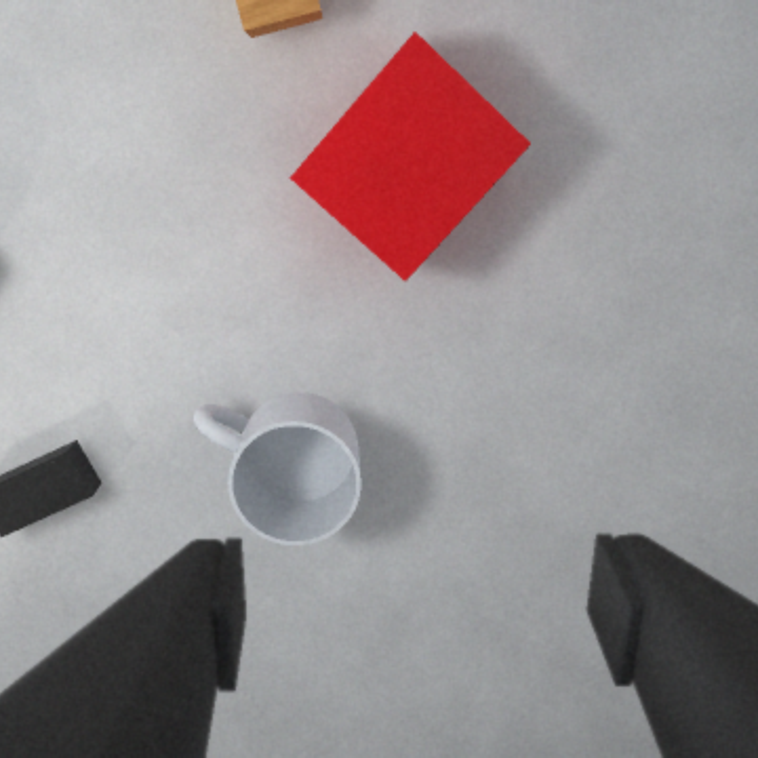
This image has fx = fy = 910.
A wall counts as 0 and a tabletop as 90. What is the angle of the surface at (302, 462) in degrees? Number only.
90
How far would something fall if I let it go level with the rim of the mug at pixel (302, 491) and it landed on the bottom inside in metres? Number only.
0.053
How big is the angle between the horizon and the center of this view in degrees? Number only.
74
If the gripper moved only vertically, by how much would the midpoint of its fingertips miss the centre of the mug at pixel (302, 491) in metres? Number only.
0.132
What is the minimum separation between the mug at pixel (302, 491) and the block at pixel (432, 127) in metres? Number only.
0.089
